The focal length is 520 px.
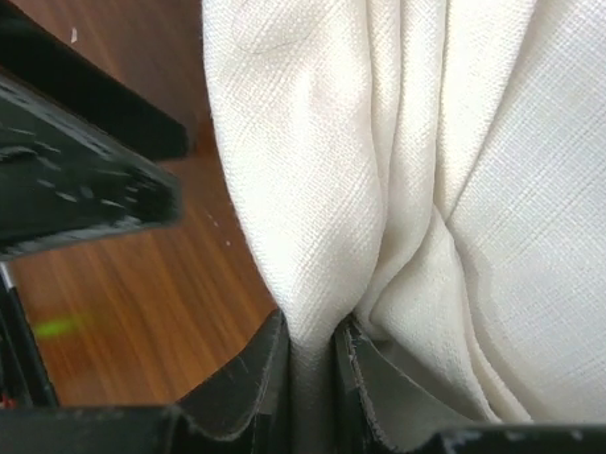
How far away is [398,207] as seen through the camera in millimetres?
119

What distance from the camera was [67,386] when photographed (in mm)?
338

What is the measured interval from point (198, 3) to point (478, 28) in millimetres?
119

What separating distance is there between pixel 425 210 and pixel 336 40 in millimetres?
42

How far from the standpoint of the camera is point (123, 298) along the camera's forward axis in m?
0.26

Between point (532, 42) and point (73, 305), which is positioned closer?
point (532, 42)

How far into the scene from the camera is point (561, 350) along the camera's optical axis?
106 millimetres

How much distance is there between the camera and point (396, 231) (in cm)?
12.0

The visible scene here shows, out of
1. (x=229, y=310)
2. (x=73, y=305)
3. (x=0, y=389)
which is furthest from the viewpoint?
(x=0, y=389)

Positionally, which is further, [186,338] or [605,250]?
[186,338]

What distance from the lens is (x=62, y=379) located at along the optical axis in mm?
343

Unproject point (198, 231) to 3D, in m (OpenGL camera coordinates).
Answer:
(-0.041, -0.002, -0.207)

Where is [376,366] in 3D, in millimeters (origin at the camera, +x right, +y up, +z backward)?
(14, -27, -99)

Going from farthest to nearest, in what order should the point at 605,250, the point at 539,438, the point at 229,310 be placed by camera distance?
the point at 229,310, the point at 605,250, the point at 539,438

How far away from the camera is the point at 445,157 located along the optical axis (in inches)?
4.66

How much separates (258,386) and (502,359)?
59 mm

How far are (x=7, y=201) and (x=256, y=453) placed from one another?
0.09 metres

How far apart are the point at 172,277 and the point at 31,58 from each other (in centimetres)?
9.7

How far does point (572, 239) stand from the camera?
0.341 ft

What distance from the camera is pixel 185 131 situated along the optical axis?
20.0cm

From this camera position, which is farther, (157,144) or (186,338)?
(186,338)

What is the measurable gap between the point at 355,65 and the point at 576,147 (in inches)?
1.90

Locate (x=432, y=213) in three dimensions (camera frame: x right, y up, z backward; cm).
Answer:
(3.0, 0.3, -12.1)
